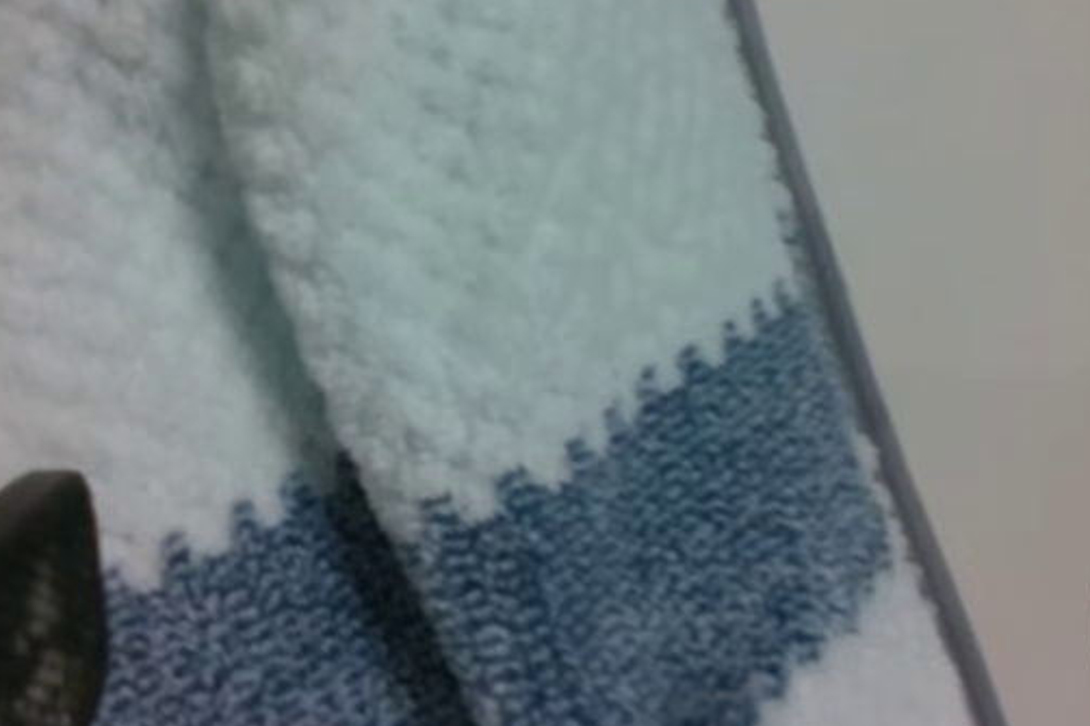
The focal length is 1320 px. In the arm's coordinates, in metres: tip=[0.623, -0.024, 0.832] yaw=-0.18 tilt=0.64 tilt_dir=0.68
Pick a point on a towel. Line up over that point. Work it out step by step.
Towel: at (330, 198)
Where the gripper would land: (427, 494)
Gap right in the image ≈ -0.011 m
Gap up in the image ≈ 0.035 m
Image right, in the arm's axes = (cos(yaw), sin(yaw)) = (cos(-0.18), sin(-0.18)) = (0.984, -0.179)
Image up, in the arm's axes = (-sin(yaw), cos(yaw)) = (0.179, 0.984)
Move = gap right · image right + gap up · image up = -0.011 · (0.984, -0.179) + 0.035 · (0.179, 0.984) = (-0.005, 0.036) m
Goal = tip + move = (0.623, -0.024) + (-0.005, 0.036) = (0.618, 0.012) m
Distance to move = √((-0.005)² + 0.036²) = 0.036 m
Lined up already (within 0.02 m)? 0.036 ≥ 0.02, so no
